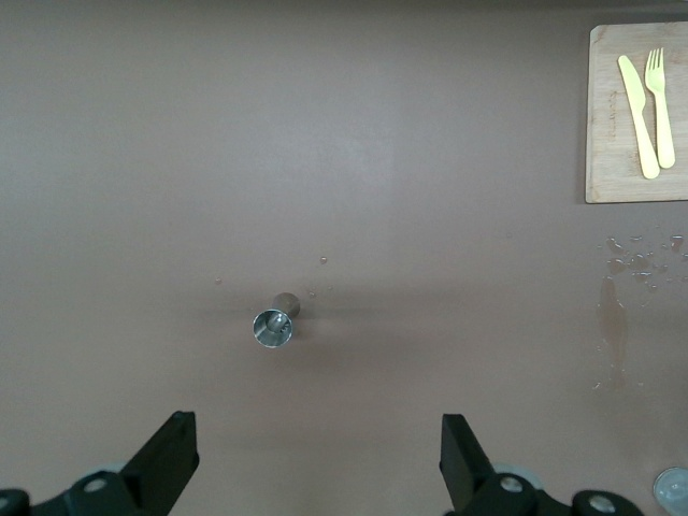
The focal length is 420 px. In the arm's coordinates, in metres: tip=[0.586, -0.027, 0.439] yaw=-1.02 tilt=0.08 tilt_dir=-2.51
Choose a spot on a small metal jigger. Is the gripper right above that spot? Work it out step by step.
Small metal jigger: pixel (275, 326)
Where the gripper would land: (338, 255)
Error right in the image ≈ -0.079 m
Error up in the image ≈ -0.073 m
Image right, in the arm's axes = (cos(yaw), sin(yaw)) = (cos(-1.02), sin(-1.02)) = (0.523, -0.852)
Image up, in the arm's axes = (-sin(yaw), cos(yaw)) = (0.852, 0.523)
Move = error right * image right + error up * image up = -0.079 * (0.523, -0.852) + (-0.073) * (0.852, 0.523) = (-0.104, 0.029) m
Goal = tip + move = (0.586, -0.027) + (-0.104, 0.029) = (0.482, 0.002) m
Distance to move = sqrt((-0.104)^2 + 0.029^2) = 0.108 m
Lined up (within 0.02 m)? 0.108 >= 0.02, so no
